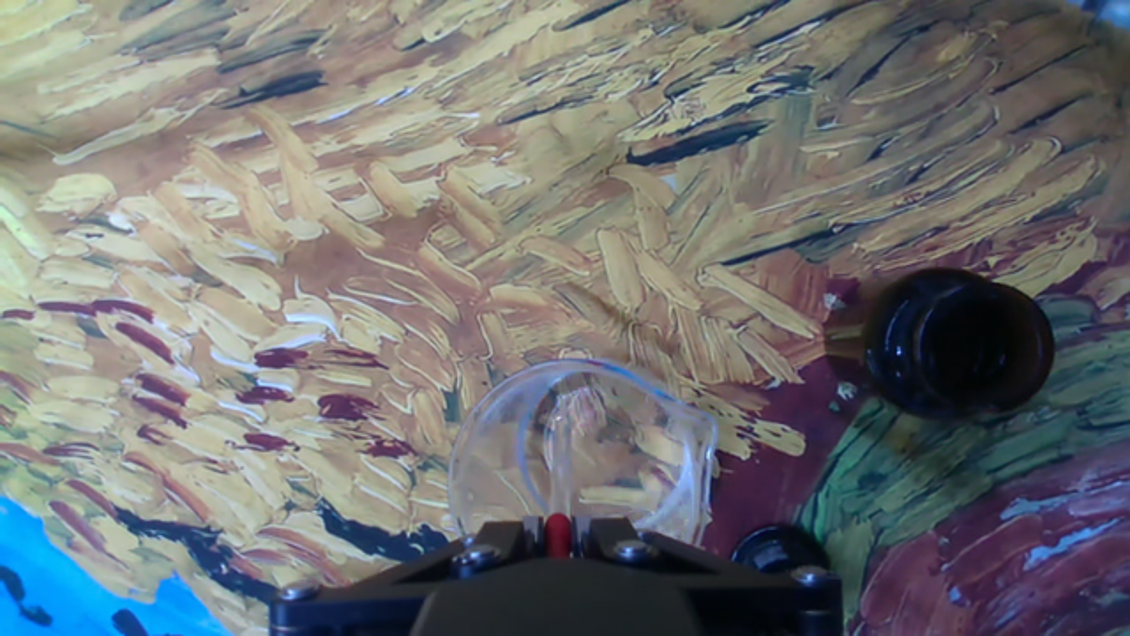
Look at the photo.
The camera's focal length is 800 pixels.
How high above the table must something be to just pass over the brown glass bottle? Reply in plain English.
It reaches 0.101 metres.

